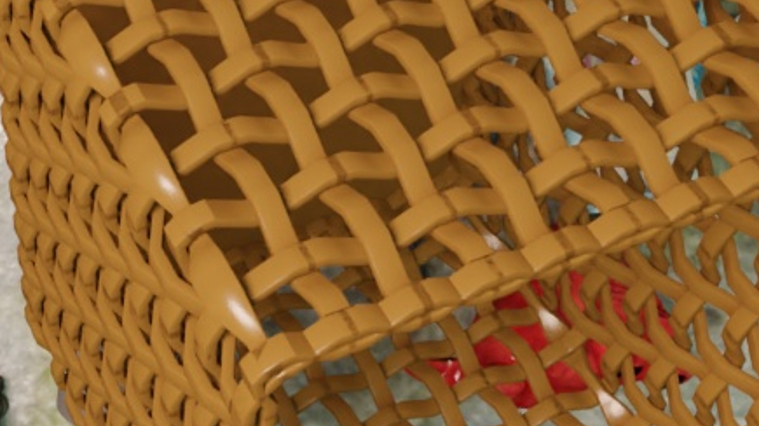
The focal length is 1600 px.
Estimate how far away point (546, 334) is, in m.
0.735
